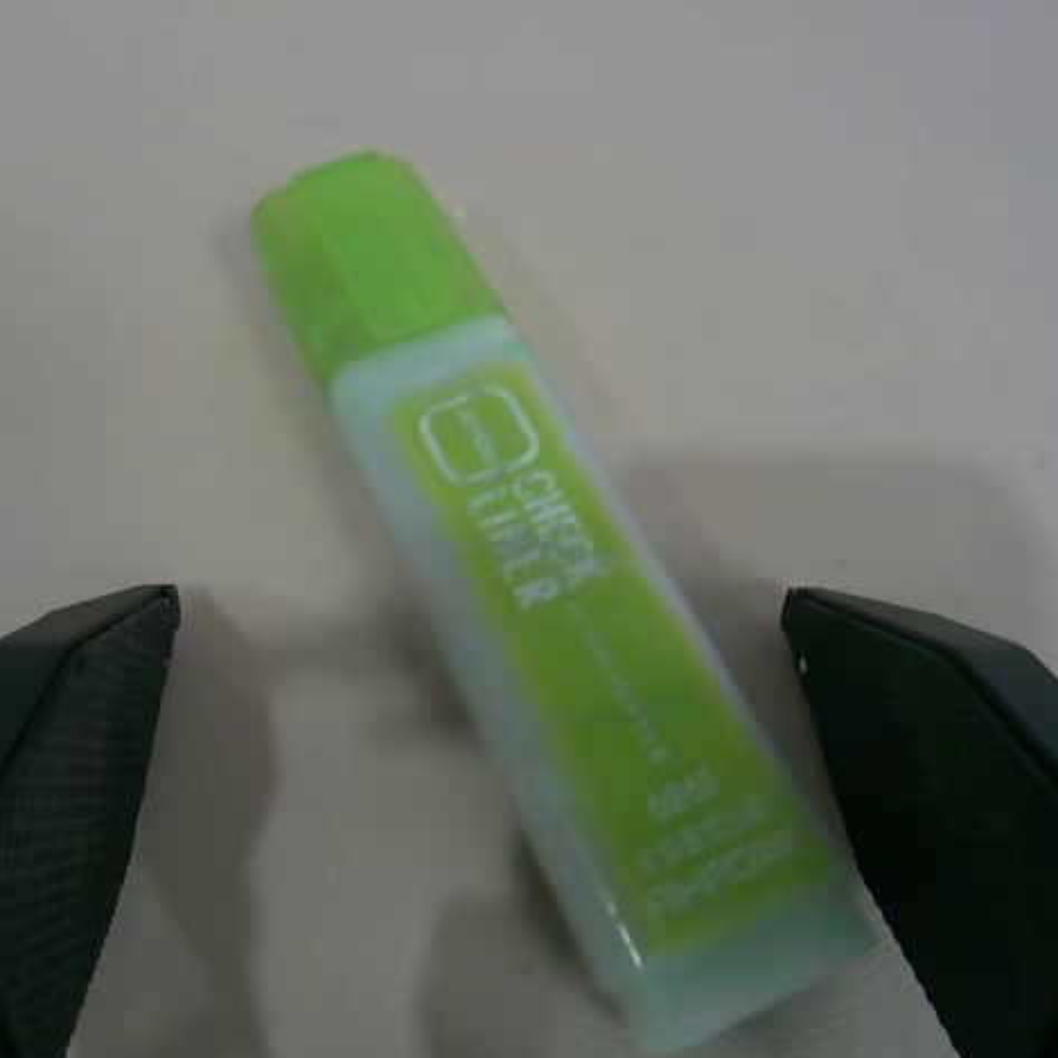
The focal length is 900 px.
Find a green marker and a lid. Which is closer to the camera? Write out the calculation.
Green marker: at (698, 878), depth ≈ 7.7 cm
Lid: at (373, 271), depth ≈ 10.2 cm
Compare the depths: 7.7 < 10.2
Closer: green marker
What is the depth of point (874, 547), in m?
0.108
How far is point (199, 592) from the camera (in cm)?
10.4
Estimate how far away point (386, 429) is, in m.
0.095
